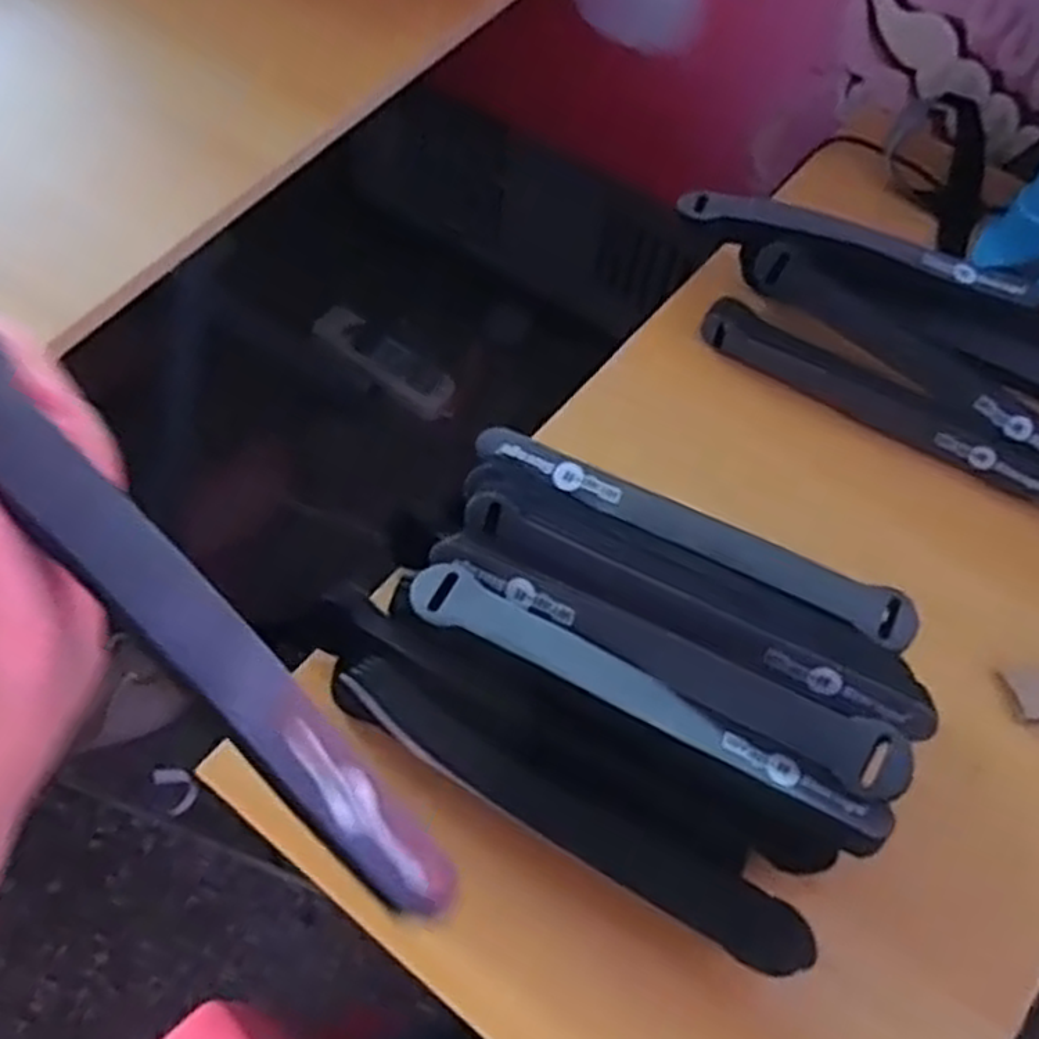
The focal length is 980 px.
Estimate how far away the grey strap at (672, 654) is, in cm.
38.2
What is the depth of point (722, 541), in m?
0.409
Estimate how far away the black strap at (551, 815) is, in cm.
37.7
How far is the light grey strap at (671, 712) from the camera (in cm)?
37.9
